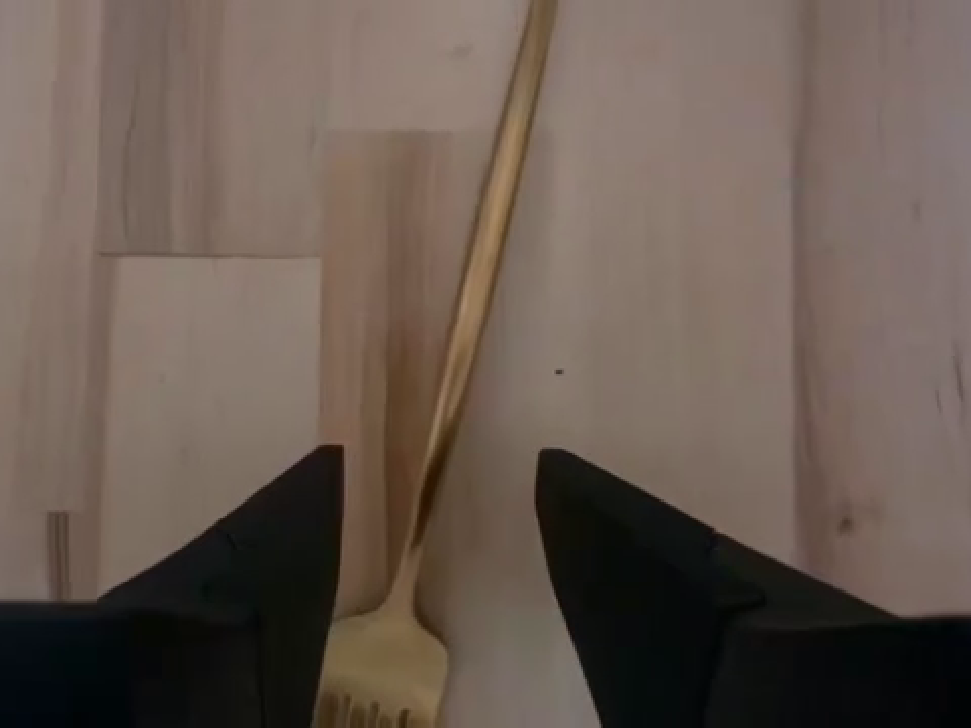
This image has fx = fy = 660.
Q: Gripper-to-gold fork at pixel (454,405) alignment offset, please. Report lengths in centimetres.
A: right by 0.2, then up by 0.5
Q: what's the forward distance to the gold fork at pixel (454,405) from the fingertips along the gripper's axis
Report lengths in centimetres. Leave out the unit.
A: 2.2
